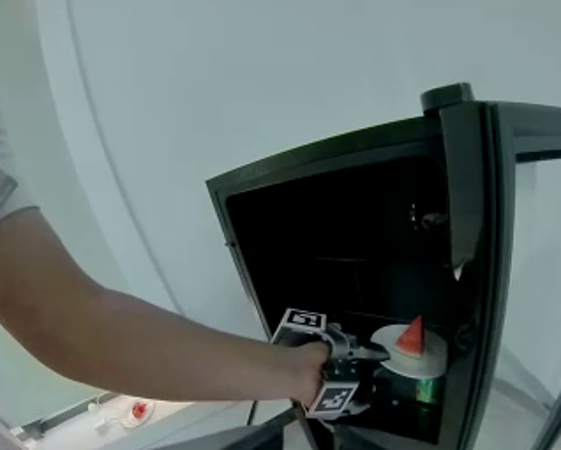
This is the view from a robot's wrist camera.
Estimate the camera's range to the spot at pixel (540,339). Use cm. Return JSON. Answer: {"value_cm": 58.1}
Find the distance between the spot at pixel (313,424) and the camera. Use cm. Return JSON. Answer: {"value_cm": 54.2}
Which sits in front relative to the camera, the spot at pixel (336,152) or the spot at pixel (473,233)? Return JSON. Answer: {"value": "spot at pixel (473,233)"}
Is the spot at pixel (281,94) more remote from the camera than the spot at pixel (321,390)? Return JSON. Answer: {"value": true}
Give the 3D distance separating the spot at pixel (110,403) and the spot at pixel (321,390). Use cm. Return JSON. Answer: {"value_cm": 117.7}
